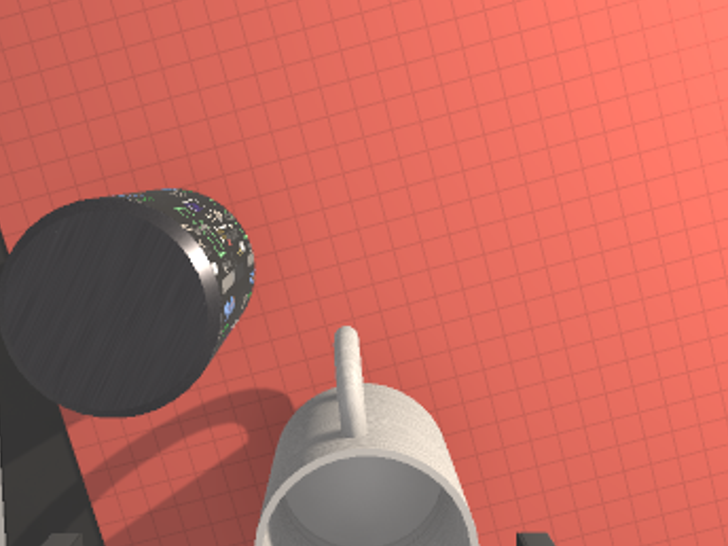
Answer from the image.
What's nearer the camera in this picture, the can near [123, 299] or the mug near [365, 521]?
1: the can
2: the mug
1: the can
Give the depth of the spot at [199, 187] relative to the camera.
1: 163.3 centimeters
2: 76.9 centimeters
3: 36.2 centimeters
3: 36.2 centimeters
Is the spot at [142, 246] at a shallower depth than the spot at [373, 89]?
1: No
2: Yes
2: Yes
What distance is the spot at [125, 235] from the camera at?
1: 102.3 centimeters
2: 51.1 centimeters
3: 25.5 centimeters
3: 25.5 centimeters
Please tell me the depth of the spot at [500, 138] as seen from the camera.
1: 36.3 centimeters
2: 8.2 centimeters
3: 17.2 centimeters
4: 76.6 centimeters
1: 36.3 centimeters
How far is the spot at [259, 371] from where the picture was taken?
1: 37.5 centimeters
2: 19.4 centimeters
1: 37.5 centimeters
